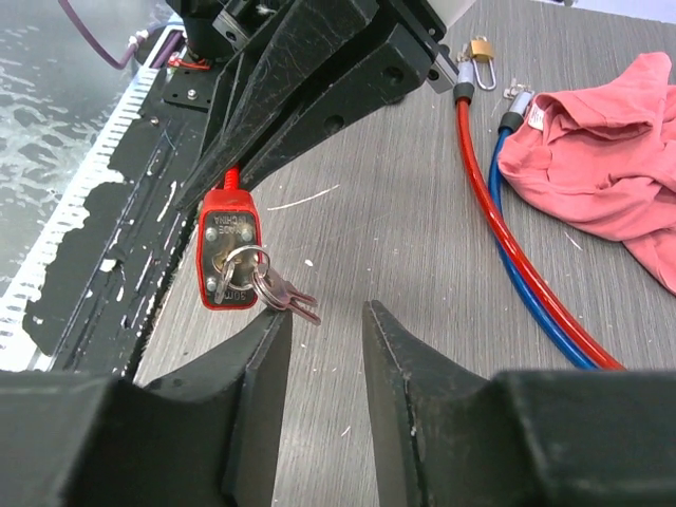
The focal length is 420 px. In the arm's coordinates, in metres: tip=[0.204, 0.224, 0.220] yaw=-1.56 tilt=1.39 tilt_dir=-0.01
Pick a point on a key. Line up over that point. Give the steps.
Key: pixel (278, 293)
Going straight down, the gripper lands at: (301, 408)
Error right in the image ~ -0.017 m
Error up in the image ~ -0.003 m
Image right, in the arm's axes = (cos(yaw), sin(yaw)) = (cos(-1.56), sin(-1.56)) = (0.011, -1.000)
Image up, in the arm's axes = (-sin(yaw), cos(yaw)) = (1.000, 0.011)
Move = error right * image right + error up * image up = -0.017 * (0.011, -1.000) + (-0.003) * (1.000, 0.011) = (-0.003, 0.017) m
New position = tip + move = (0.204, 0.224) + (-0.003, 0.017) = (0.201, 0.241) m
Distance to move = sqrt((-0.003)**2 + 0.017**2) = 0.017 m
Already lined up (within 0.02 m)? 0.017 < 0.02, so yes
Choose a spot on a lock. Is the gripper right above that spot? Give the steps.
Lock: pixel (228, 226)
Going straight down, the gripper lands at: (301, 408)
Error right in the image ~ -0.032 m
Error up in the image ~ 0.009 m
Image right, in the arm's axes = (cos(yaw), sin(yaw)) = (cos(-1.56), sin(-1.56)) = (0.011, -1.000)
Image up, in the arm's axes = (-sin(yaw), cos(yaw)) = (1.000, 0.011)
Move = error right * image right + error up * image up = -0.032 * (0.011, -1.000) + 0.009 * (1.000, 0.011) = (0.009, 0.032) m
New position = tip + move = (0.204, 0.224) + (0.009, 0.032) = (0.213, 0.256) m
Distance to move = sqrt(0.009**2 + 0.032**2) = 0.033 m
Lined up (within 0.02 m)? 0.033 >= 0.02, so no
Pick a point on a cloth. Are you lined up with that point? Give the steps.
Cloth: pixel (589, 157)
Going straight down, the gripper lands at: (301, 408)
Error right in the image ~ 0.312 m
Error up in the image ~ 0.269 m
Image right, in the arm's axes = (cos(yaw), sin(yaw)) = (cos(-1.56), sin(-1.56)) = (0.011, -1.000)
Image up, in the arm's axes = (-sin(yaw), cos(yaw)) = (1.000, 0.011)
Move = error right * image right + error up * image up = 0.312 * (0.011, -1.000) + 0.269 * (1.000, 0.011) = (0.272, -0.309) m
New position = tip + move = (0.204, 0.224) + (0.272, -0.309) = (0.476, -0.085) m
Distance to move = sqrt(0.272**2 + (-0.309)**2) = 0.412 m
Lined up (within 0.02 m)? 0.412 >= 0.02, so no
